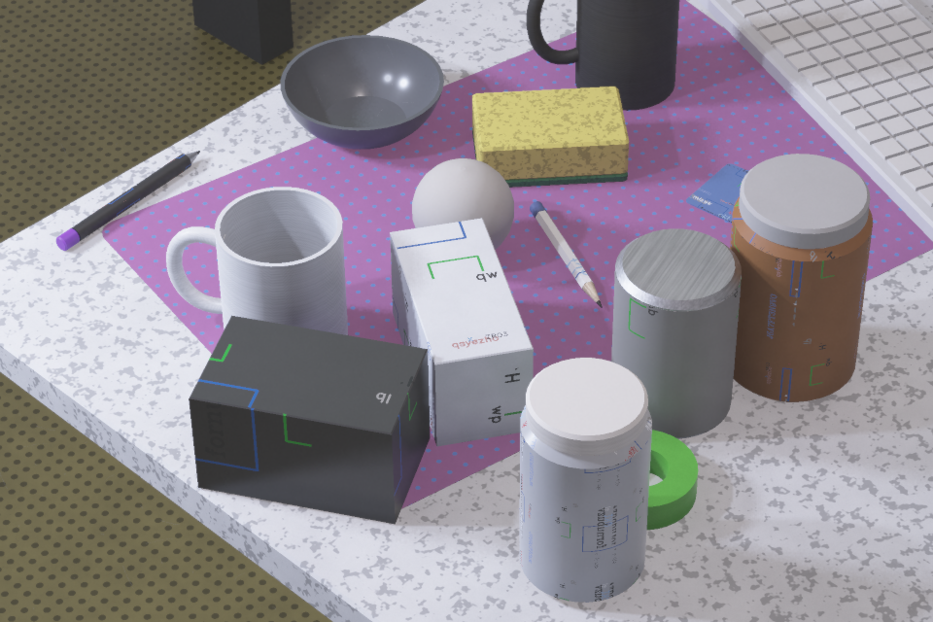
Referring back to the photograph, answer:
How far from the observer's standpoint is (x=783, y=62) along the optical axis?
1816 millimetres

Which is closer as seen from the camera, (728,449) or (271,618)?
(728,449)

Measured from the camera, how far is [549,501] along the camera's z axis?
139.0 cm

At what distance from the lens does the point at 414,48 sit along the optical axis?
1791 millimetres

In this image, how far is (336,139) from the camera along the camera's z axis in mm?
1732

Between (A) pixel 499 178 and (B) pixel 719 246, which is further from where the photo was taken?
(A) pixel 499 178

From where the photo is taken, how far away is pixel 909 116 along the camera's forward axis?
1.761 meters

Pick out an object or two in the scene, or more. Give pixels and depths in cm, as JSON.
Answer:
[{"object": "pen", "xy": [125, 200], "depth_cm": 170.9}, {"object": "sponge", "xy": [552, 136], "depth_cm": 171.7}]

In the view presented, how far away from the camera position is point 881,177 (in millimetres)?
1719

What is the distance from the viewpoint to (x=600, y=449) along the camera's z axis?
136.1 cm

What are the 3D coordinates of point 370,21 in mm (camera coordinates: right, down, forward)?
(-131, -395, 3488)

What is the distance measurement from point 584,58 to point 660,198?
5.16 inches

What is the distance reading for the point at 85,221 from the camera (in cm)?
169.0

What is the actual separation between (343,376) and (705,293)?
0.214 metres

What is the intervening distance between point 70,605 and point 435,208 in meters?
1.173

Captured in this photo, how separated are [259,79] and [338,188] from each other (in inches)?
66.20

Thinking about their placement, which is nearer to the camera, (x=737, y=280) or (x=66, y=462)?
(x=737, y=280)

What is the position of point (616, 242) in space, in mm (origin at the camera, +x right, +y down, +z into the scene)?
(99, -45, 1685)
